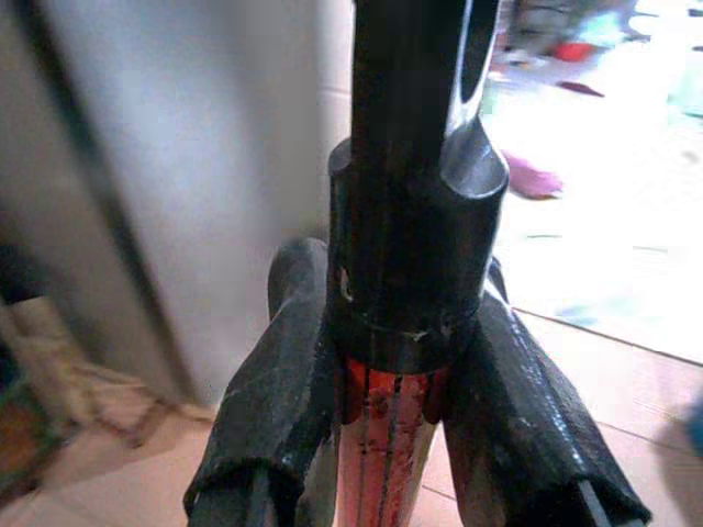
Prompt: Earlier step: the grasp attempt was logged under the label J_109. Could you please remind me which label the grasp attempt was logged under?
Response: The grasp attempt was logged under the label J_109.

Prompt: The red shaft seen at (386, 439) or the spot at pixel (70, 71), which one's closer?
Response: the red shaft seen at (386, 439)

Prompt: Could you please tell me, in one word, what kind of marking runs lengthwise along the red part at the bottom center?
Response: Lines

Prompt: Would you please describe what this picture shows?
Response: A black and red rod-like object stands in the center between two black gripper fingers, above a tiled floor with a blurry grey surface on the left and a bright, cluttered area on the right.

